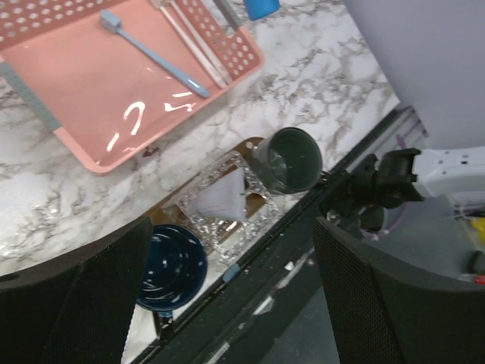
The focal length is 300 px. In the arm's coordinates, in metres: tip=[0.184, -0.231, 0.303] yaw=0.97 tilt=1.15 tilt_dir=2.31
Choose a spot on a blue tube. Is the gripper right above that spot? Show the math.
Blue tube: pixel (258, 11)
Going straight down, the gripper lands at: (140, 240)
Gap right in the image ≈ 0.042 m
Gap up in the image ≈ 0.181 m
Image right, in the arm's axes = (cos(yaw), sin(yaw)) = (cos(0.97), sin(0.97)) = (0.565, 0.825)
Image up, in the arm's axes = (-sin(yaw), cos(yaw)) = (-0.825, 0.565)
Move = gap right · image right + gap up · image up = 0.042 · (0.565, 0.825) + 0.181 · (-0.825, 0.565) = (-0.126, 0.137) m
Target = tip + move = (0.184, -0.231) + (-0.126, 0.137) = (0.058, -0.094) m
Distance to move = √((-0.126)² + 0.137²) = 0.186 m
Lined up (within 0.02 m)? 0.186 ≥ 0.02, so no
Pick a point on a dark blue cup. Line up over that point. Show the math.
Dark blue cup: pixel (176, 267)
Going straight down, the gripper lands at: (140, 240)
Gap right in the image ≈ 0.040 m
Gap up in the image ≈ -0.033 m
Image right, in the arm's axes = (cos(yaw), sin(yaw)) = (cos(0.97), sin(0.97)) = (0.565, 0.825)
Image up, in the arm's axes = (-sin(yaw), cos(yaw)) = (-0.825, 0.565)
Move = gap right · image right + gap up · image up = 0.040 · (0.565, 0.825) + (-0.033) · (-0.825, 0.565) = (0.050, 0.014) m
Target = tip + move = (0.184, -0.231) + (0.050, 0.014) = (0.234, -0.217) m
Distance to move = √(0.050² + 0.014²) = 0.052 m
Lined up before moving (within 0.02 m)? 0.052 ≥ 0.02, so no
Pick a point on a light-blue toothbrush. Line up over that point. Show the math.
Light-blue toothbrush: pixel (110, 20)
Going straight down, the gripper lands at: (140, 240)
Gap right in the image ≈ -0.069 m
Gap up in the image ≈ 0.295 m
Image right, in the arm's axes = (cos(yaw), sin(yaw)) = (cos(0.97), sin(0.97)) = (0.565, 0.825)
Image up, in the arm's axes = (-sin(yaw), cos(yaw)) = (-0.825, 0.565)
Move = gap right · image right + gap up · image up = -0.069 · (0.565, 0.825) + 0.295 · (-0.825, 0.565) = (-0.282, 0.110) m
Target = tip + move = (0.184, -0.231) + (-0.282, 0.110) = (-0.098, -0.121) m
Distance to move = √((-0.282)² + 0.110²) = 0.303 m
Lined up before moving (within 0.02 m)? 0.303 ≥ 0.02, so no
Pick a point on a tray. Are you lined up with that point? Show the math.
Tray: pixel (107, 100)
Going straight down, the gripper lands at: (140, 240)
Gap right in the image ≈ -0.060 m
Gap up in the image ≈ 0.189 m
Image right, in the arm's axes = (cos(yaw), sin(yaw)) = (cos(0.97), sin(0.97)) = (0.565, 0.825)
Image up, in the arm's axes = (-sin(yaw), cos(yaw)) = (-0.825, 0.565)
Move = gap right · image right + gap up · image up = -0.060 · (0.565, 0.825) + 0.189 · (-0.825, 0.565) = (-0.190, 0.057) m
Target = tip + move = (0.184, -0.231) + (-0.190, 0.057) = (-0.006, -0.174) m
Distance to move = √((-0.190)² + 0.057²) = 0.198 m
Lined up (within 0.02 m)? 0.198 ≥ 0.02, so no
